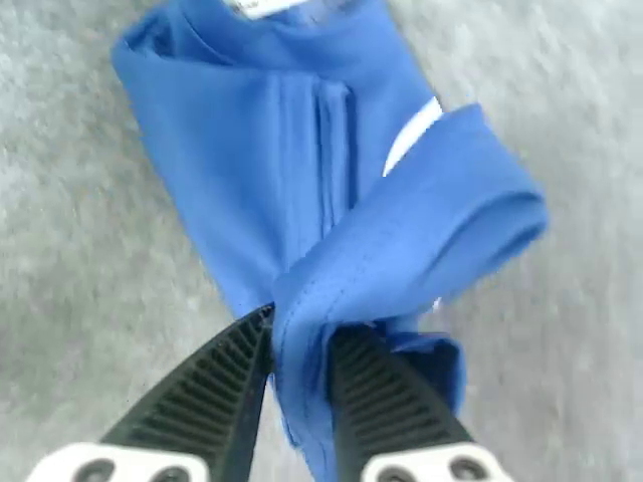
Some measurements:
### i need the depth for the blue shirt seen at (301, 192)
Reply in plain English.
The range from the camera to the blue shirt seen at (301, 192) is 19 centimeters.

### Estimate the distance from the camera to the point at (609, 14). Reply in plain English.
The point at (609, 14) is at a depth of 21 centimeters.

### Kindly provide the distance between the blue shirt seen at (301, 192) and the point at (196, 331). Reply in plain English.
A string stretched from the blue shirt seen at (301, 192) to the point at (196, 331) would measure 9 centimeters.

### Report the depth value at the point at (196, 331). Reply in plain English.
The range from the camera to the point at (196, 331) is 22 centimeters.

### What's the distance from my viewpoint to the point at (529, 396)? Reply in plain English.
The point at (529, 396) lies at roughly 25 centimeters from the camera.

